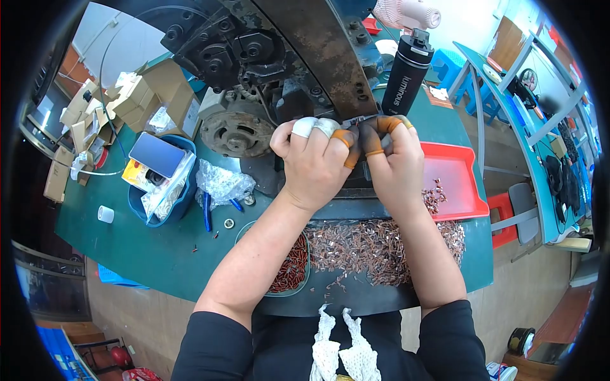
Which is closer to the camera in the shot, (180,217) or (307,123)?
(307,123)

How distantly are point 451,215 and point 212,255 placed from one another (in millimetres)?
504

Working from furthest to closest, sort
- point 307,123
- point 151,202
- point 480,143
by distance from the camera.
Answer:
1. point 480,143
2. point 151,202
3. point 307,123

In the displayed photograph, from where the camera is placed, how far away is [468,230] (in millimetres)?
327

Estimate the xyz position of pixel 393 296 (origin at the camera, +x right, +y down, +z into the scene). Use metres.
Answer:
(0.159, 0.178, 0.313)

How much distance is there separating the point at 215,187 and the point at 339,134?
271 mm

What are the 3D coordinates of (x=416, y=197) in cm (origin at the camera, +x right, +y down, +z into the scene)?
(12.3, -0.5, 20.2)

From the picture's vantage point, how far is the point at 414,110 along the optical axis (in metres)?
0.432

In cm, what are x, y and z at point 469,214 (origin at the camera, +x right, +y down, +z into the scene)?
(36.4, 2.9, 33.6)

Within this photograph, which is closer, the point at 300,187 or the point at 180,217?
the point at 300,187

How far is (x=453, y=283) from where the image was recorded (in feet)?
0.710

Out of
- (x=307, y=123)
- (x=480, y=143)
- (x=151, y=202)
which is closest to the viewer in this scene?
(x=307, y=123)

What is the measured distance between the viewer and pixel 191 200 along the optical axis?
370mm

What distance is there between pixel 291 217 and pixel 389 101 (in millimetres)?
355

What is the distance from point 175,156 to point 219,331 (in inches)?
14.67

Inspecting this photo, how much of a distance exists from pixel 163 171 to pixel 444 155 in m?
0.651

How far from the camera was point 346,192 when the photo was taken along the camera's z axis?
0.335 meters

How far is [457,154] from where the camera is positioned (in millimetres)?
370

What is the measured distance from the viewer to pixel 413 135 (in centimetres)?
19.0

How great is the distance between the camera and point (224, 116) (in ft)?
0.764

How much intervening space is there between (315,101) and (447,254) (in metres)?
0.261

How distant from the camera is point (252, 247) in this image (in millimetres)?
242

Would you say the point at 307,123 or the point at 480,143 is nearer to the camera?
the point at 307,123
